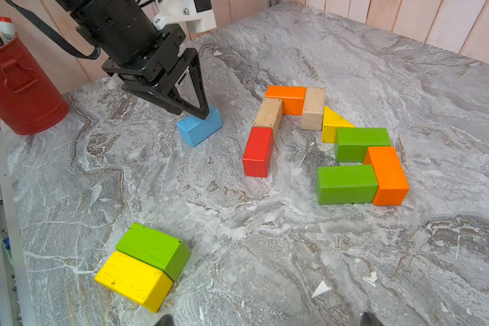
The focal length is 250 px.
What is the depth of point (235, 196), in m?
0.30
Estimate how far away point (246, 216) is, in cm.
28.6
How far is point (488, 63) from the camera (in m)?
0.44
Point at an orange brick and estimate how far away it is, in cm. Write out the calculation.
Position in the image: (382, 156)
Edges: (379, 146), (393, 205)
Size in the image = √((393 - 379)² + (205 - 146)²) = 61 px
True size ≈ 6.4 cm
Distance = focal length · true size / size in the image = 250 · 6.4 / 61 = 26.2 cm
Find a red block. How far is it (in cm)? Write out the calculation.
Position in the image: (259, 147)
Edges: (252, 176), (263, 127)
Size in the image = √((263 - 252)² + (176 - 127)²) = 50 px
True size ≈ 6.3 cm
Distance = focal length · true size / size in the image = 250 · 6.3 / 50 = 31.5 cm
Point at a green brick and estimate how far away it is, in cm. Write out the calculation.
Position in the image: (149, 245)
Edges: (126, 232), (185, 265)
Size in the image = √((185 - 126)² + (265 - 232)²) = 68 px
True size ≈ 6.6 cm
Distance = focal length · true size / size in the image = 250 · 6.6 / 68 = 24.3 cm
